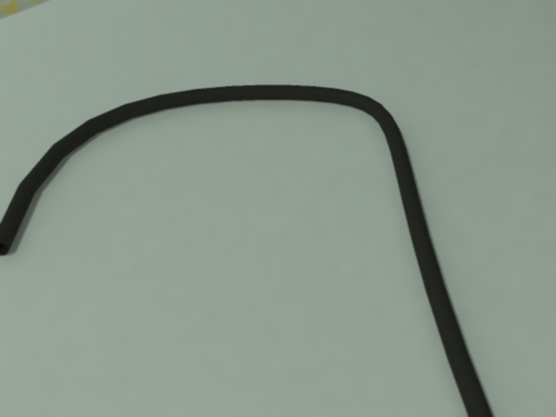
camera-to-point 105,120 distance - 31.5 centimetres
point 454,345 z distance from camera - 23.2 centimetres
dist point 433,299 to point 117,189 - 12.1 centimetres
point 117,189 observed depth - 29.1 centimetres
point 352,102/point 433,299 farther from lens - point 352,102
